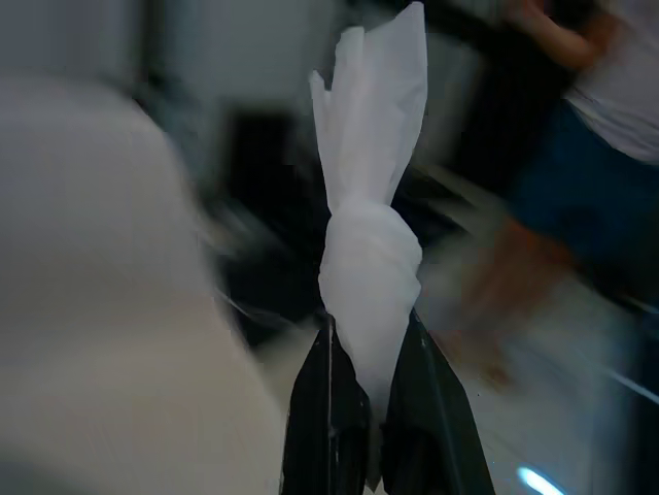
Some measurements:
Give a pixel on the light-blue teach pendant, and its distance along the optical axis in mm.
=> no light-blue teach pendant in view
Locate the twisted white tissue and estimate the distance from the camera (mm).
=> (369, 242), 82 millimetres
